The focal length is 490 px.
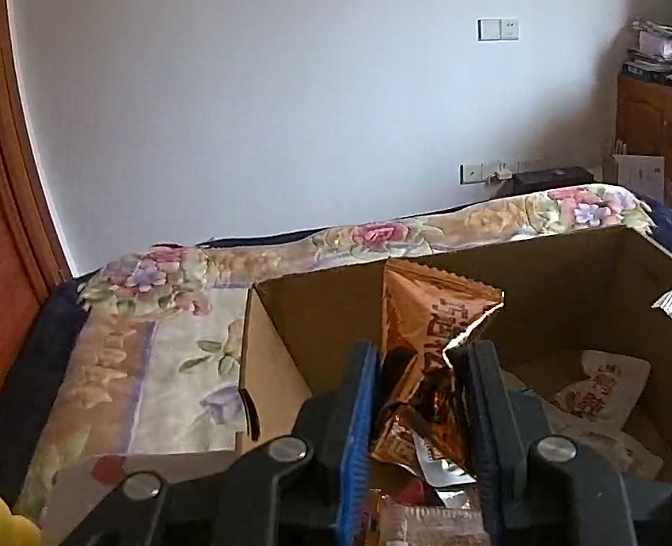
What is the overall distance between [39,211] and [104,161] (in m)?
0.345

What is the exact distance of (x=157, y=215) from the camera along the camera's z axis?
1.919 metres

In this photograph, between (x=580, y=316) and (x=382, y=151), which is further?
(x=382, y=151)

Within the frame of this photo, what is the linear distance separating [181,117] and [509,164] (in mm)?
1343

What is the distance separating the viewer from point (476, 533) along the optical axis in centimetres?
22.5

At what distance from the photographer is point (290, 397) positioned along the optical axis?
321 millimetres

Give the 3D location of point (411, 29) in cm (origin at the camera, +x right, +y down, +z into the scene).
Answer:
(25.4, -89.0, 161.2)

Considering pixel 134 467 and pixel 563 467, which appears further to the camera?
pixel 134 467

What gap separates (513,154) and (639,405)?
175.0cm

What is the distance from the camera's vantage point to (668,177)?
5.070 ft

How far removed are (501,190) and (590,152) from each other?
466 millimetres

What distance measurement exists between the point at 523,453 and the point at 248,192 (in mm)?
1897

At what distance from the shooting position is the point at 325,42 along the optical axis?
1.621m

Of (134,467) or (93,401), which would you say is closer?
(134,467)

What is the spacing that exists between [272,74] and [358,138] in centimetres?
41.1

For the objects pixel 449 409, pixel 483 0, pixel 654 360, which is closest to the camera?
pixel 449 409

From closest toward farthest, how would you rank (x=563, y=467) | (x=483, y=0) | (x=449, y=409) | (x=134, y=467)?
(x=563, y=467), (x=449, y=409), (x=134, y=467), (x=483, y=0)

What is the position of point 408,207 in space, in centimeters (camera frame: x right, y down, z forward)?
(29.9, -26.9, 198.5)

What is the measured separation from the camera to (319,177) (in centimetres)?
189.0

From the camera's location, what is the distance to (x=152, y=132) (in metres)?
1.742

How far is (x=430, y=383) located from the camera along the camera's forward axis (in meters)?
0.113

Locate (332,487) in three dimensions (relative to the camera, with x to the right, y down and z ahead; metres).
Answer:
(-0.002, 0.036, 0.076)

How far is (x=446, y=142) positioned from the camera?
6.061 feet
